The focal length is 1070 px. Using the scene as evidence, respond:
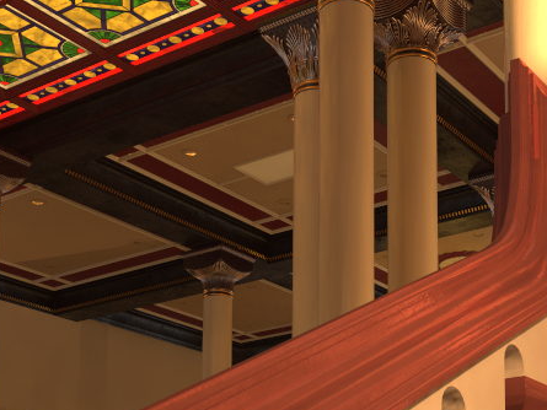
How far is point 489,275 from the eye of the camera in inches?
44.8

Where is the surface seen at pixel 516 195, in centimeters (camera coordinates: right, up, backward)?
(28, 1, -127)

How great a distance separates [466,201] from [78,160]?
13.8 feet

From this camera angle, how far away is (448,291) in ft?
3.46

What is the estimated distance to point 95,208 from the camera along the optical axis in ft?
40.1

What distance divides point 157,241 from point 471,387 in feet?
43.2

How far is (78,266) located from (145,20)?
6351 millimetres

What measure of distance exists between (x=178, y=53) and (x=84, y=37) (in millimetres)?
765

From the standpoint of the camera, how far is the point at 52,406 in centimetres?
1562

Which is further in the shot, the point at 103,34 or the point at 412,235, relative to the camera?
the point at 103,34

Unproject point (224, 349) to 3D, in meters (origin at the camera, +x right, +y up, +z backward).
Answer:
(-0.59, -1.70, -12.95)

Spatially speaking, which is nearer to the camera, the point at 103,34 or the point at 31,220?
the point at 103,34

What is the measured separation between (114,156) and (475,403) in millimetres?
10921

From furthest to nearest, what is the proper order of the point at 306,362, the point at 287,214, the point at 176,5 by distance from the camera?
the point at 287,214 → the point at 176,5 → the point at 306,362

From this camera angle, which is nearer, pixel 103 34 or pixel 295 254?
pixel 295 254

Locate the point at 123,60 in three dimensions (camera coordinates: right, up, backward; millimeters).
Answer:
(-1275, 1162, -9882)

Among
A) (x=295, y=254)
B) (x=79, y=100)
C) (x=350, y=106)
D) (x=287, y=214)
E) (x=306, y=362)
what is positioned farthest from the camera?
(x=287, y=214)

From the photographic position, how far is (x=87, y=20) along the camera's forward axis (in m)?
9.34

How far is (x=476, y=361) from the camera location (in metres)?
1.00

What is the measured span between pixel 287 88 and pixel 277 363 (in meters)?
8.90

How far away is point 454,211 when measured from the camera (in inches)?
484

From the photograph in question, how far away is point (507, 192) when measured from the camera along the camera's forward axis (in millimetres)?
1331

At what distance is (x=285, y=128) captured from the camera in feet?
36.2
